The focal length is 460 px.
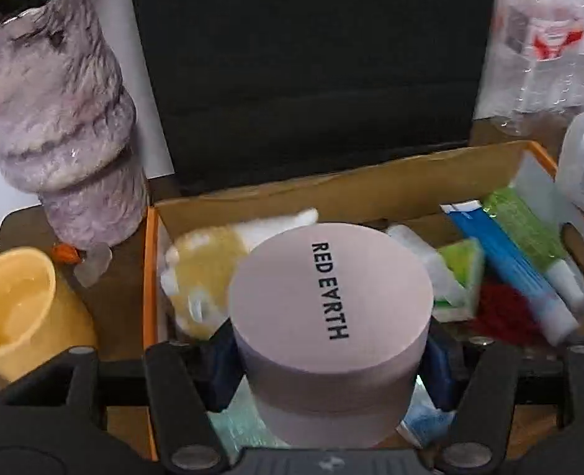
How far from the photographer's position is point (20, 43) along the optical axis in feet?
0.799

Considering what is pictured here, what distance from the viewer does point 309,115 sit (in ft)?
1.092

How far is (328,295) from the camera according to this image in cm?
11.4

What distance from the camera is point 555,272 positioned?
0.316 metres

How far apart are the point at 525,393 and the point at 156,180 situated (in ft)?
1.427

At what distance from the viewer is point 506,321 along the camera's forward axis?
0.296m

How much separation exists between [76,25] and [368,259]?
27.2 cm

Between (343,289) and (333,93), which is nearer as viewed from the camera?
(343,289)

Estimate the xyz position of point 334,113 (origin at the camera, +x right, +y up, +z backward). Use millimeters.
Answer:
(31, 92, -336)

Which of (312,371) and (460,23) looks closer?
(312,371)

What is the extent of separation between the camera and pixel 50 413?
0.067 meters

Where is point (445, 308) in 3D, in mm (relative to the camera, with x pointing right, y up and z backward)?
(102, -49, -298)

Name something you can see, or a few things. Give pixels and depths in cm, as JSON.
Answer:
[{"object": "orange-rimmed cardboard box", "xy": [339, 180], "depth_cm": 34.9}, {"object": "toothpaste tube", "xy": [519, 274], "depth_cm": 31.7}, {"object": "plush toy", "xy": [208, 267], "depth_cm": 28.2}, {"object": "yellow mug", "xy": [22, 311], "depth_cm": 33.7}, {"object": "black paper bag", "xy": [308, 0], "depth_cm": 26.6}]

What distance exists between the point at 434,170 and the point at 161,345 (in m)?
0.306

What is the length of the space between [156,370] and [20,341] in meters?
0.238

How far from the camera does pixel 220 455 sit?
0.064 metres

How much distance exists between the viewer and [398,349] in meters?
0.100

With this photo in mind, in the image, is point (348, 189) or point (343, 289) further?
point (348, 189)
